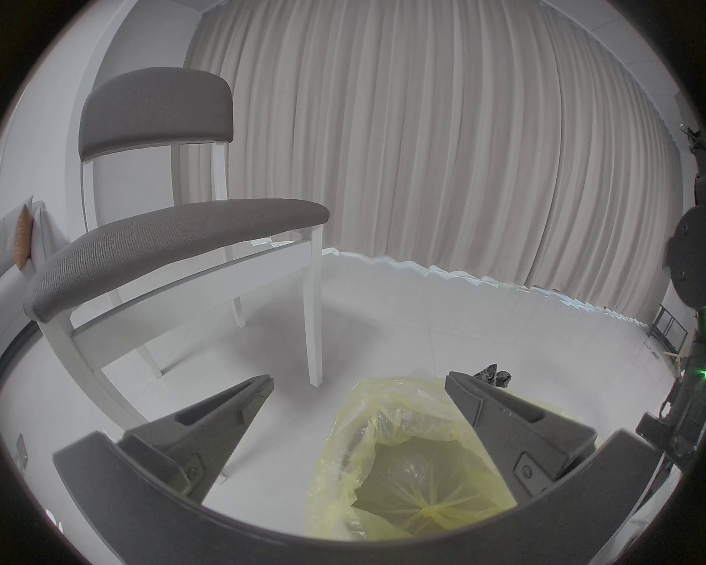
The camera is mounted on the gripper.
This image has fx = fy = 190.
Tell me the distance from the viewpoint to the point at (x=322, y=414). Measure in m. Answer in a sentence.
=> The camera is separated from the point at (x=322, y=414) by 0.403 m.
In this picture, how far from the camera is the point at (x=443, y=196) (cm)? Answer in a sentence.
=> The camera sees the point at (x=443, y=196) at a depth of 107.9 cm.
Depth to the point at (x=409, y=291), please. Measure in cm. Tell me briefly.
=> The point at (x=409, y=291) sits 100.8 cm from the camera.
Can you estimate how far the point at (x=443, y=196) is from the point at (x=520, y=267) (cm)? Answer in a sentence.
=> The vector from the point at (x=520, y=267) to the point at (x=443, y=196) has a length of 78.9 cm.
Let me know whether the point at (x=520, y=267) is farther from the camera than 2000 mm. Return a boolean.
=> False
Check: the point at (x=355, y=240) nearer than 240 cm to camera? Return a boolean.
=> True
